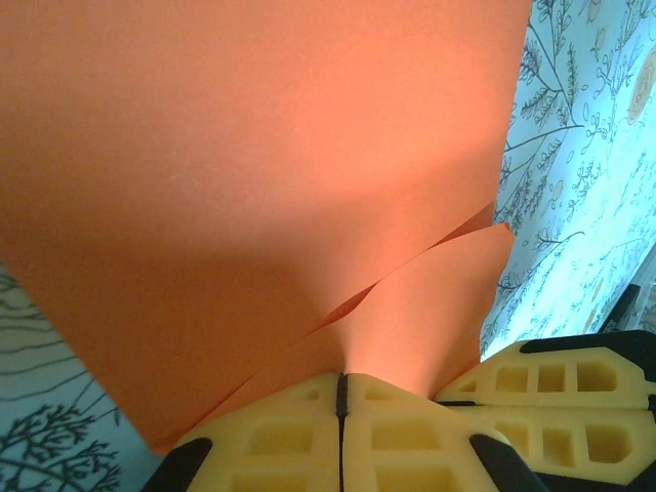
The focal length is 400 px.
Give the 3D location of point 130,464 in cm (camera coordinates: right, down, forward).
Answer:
(-3.2, 3.4, 6.2)

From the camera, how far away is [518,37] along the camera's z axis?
9.8 centimetres

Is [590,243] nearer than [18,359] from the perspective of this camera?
No

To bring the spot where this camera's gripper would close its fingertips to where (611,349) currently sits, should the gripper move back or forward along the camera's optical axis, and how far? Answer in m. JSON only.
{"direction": "forward", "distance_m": 0.026}

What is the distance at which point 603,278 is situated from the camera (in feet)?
1.011

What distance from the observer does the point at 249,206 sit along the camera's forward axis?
6.2 cm

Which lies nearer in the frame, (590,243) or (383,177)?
(383,177)

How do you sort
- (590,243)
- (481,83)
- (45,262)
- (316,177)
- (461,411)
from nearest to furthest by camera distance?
1. (45,262)
2. (316,177)
3. (481,83)
4. (461,411)
5. (590,243)

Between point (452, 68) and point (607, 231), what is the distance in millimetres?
236

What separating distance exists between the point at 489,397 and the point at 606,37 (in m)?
0.134

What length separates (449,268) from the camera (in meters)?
0.111

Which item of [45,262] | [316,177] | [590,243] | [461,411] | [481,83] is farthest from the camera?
[590,243]

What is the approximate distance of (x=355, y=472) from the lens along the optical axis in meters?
0.055

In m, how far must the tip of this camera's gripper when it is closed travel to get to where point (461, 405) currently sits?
0.059

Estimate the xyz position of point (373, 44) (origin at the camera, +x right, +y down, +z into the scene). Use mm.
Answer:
(7, -34, 68)

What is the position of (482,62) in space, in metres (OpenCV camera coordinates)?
(0.035, -0.043, 0.092)

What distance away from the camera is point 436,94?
84mm

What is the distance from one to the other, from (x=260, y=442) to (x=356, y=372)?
34 mm

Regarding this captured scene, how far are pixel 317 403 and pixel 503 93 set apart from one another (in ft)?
0.289

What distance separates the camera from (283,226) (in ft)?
0.223

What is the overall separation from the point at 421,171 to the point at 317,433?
5.7cm

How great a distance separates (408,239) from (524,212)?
0.073m

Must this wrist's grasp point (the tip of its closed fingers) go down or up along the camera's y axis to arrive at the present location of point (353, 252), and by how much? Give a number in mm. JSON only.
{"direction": "up", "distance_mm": 33}

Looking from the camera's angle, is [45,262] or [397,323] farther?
[397,323]

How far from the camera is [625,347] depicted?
4.63 inches

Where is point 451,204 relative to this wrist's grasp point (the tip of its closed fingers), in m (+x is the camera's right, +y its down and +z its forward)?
(0.029, -0.045, 0.008)

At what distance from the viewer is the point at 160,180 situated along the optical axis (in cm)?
5.2
